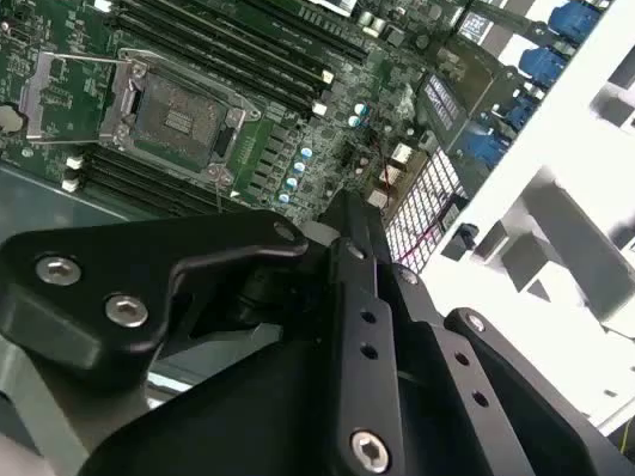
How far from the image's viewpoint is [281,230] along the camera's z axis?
11.3 centimetres

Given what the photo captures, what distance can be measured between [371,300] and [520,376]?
1.44 inches

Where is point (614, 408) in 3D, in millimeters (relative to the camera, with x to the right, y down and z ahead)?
(326, 187, 511)

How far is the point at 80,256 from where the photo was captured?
0.08 meters

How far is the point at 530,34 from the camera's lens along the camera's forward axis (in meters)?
0.21

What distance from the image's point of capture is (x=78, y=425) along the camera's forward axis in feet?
0.21

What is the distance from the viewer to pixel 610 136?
0.35 m

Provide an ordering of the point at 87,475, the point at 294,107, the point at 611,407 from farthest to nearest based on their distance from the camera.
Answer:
the point at 611,407, the point at 294,107, the point at 87,475

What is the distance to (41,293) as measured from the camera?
0.07 metres

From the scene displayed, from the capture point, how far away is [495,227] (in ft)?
1.20

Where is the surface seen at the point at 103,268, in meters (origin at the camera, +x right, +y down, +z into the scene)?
(-0.035, 0.005, 0.076)

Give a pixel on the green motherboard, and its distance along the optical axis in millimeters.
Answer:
(298, 148), 351 millimeters

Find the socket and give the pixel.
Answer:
(177,116)

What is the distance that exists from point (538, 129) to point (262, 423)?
16.4 centimetres

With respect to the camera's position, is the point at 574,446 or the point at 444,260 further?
the point at 444,260

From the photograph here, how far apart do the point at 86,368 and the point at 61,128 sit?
0.34 metres

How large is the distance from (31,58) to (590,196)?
0.43 meters

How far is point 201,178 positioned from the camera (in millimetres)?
364

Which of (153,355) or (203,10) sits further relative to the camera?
(203,10)
